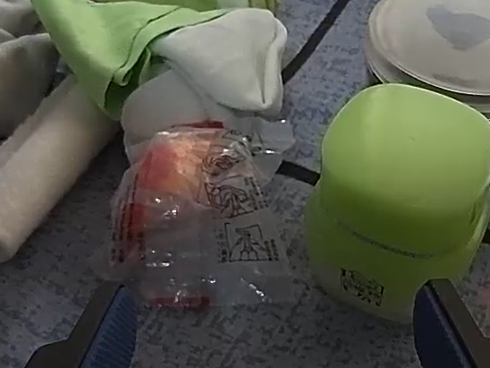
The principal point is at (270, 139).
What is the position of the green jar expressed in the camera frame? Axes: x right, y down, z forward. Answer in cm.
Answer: 3.2, 1.5, 13.4
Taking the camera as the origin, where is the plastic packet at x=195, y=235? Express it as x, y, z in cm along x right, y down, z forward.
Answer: -2.5, 2.8, 17.6
